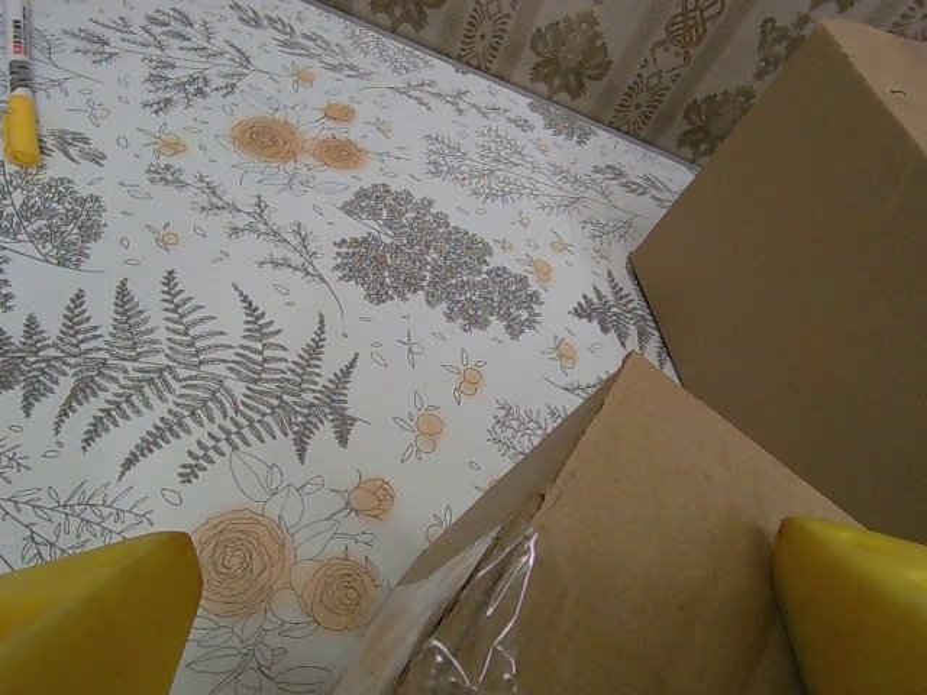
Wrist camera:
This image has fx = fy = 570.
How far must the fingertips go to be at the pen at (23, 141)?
Roughly 29.7 centimetres.
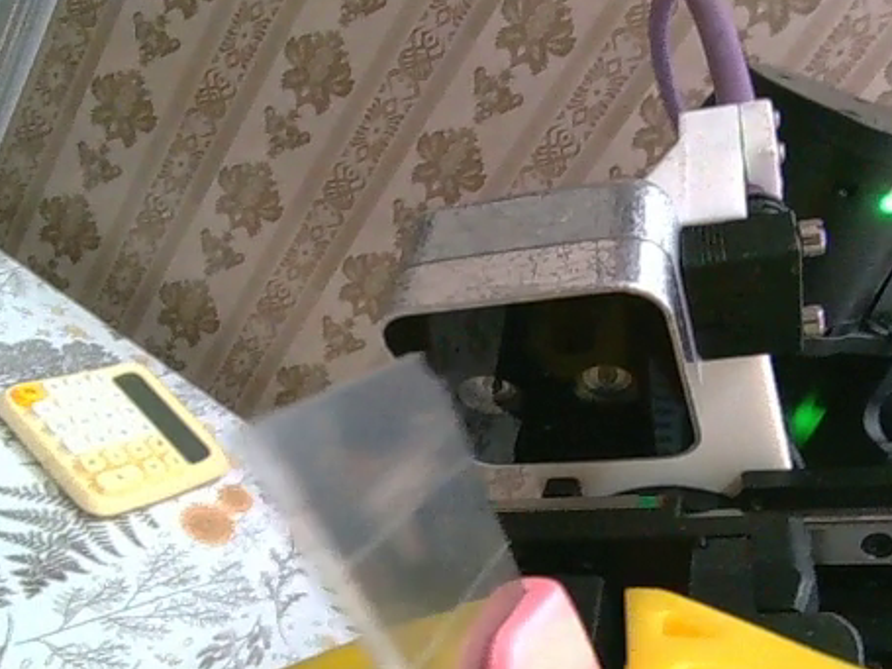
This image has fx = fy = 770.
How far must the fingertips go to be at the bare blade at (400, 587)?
Roughly 4.7 centimetres.
